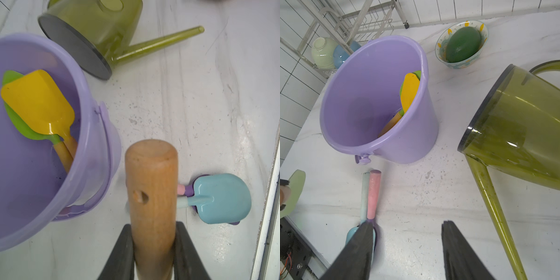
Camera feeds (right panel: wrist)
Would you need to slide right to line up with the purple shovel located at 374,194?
no
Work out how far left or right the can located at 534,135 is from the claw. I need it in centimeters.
right by 17.4 cm
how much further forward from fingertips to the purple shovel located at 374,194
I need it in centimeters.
20.2 cm
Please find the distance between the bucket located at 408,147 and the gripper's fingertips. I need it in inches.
7.3 in
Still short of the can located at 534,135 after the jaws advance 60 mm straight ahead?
yes
